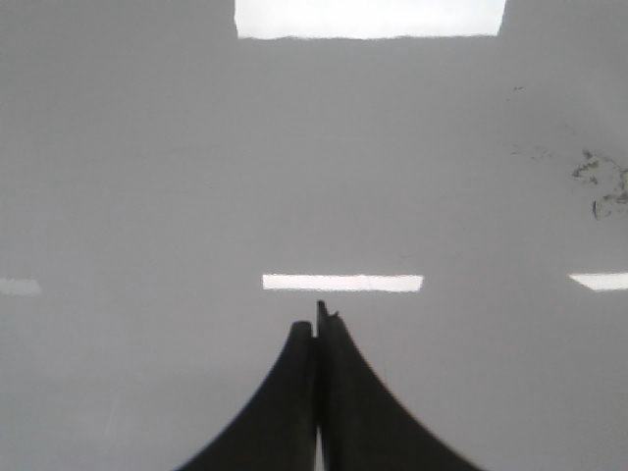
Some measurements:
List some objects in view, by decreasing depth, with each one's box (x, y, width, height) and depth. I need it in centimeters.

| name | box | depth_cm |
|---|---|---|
| white ceiling light | [569, 273, 59, 18] | 37.8 |
| white ceiling light | [262, 274, 162, 18] | 37.7 |

